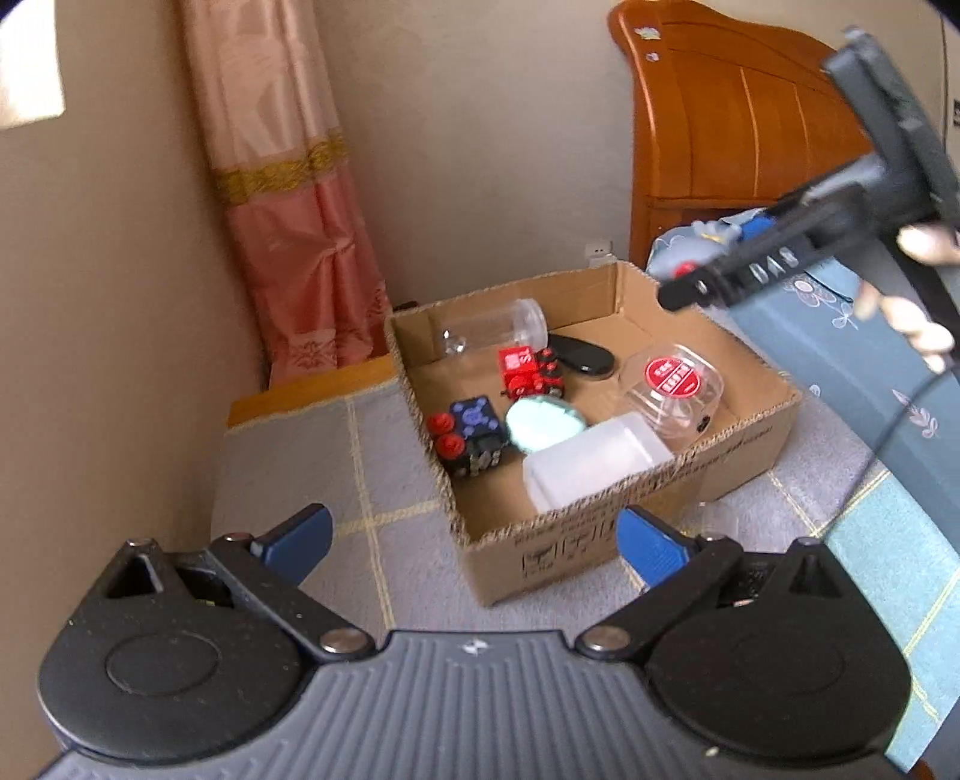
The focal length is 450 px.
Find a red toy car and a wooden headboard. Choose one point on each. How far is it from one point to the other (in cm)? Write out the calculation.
Red toy car: pixel (528, 372), depth ≈ 35.4 cm
Wooden headboard: pixel (738, 117), depth ≈ 84.0 cm
Offset in the image plane ≈ 96.5 cm
Depth offset = 84.0 - 35.4 = 48.6 cm
Total distance = sqrt(offset in the image plane^2 + depth offset^2) = sqrt(96.5^2 + 48.6^2) = 108.0 cm
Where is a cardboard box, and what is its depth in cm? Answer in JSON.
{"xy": [511, 548], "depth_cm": 21.4}
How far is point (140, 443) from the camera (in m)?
0.32
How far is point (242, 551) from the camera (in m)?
0.09
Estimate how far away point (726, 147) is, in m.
0.87
